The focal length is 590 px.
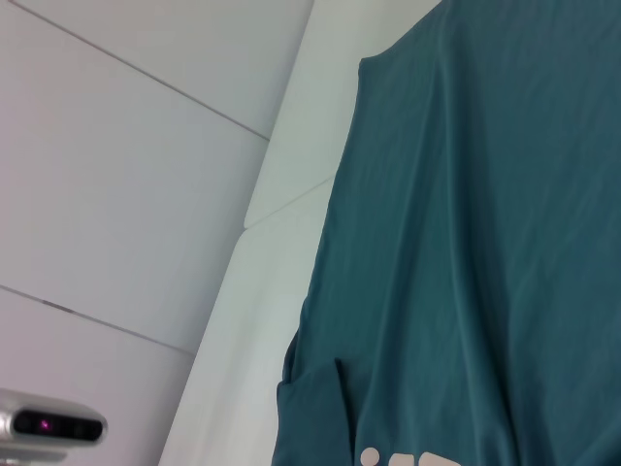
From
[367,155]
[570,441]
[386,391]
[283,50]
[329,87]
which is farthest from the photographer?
[283,50]

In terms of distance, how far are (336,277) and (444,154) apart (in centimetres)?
16.1

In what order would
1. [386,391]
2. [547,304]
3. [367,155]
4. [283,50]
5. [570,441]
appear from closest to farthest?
[570,441], [547,304], [386,391], [367,155], [283,50]

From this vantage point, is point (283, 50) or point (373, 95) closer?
point (373, 95)

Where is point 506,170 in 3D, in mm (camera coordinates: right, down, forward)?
(130, -45, 406)

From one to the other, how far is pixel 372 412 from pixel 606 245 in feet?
0.64

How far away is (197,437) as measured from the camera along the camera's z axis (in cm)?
74.2

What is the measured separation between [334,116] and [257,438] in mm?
433

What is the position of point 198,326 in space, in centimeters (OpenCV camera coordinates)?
(-19.8, 15.2, 99.0)

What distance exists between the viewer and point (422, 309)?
16.58 inches

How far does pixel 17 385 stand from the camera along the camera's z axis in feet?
2.81

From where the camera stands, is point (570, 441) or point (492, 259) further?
point (492, 259)

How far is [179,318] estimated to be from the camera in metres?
0.98

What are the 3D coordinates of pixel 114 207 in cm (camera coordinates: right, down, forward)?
(-32.3, -4.6, 94.4)

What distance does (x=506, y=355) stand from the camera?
332 millimetres

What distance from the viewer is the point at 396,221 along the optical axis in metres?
0.51

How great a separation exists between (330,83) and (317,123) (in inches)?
2.83

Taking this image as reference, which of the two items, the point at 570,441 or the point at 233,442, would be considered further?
the point at 233,442

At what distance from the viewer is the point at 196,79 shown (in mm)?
1029

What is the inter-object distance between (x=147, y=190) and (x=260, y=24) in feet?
1.27

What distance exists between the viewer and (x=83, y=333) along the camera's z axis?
0.91 metres

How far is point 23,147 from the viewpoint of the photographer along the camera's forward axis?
88.8 cm

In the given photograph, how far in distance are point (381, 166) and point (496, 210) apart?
197 mm
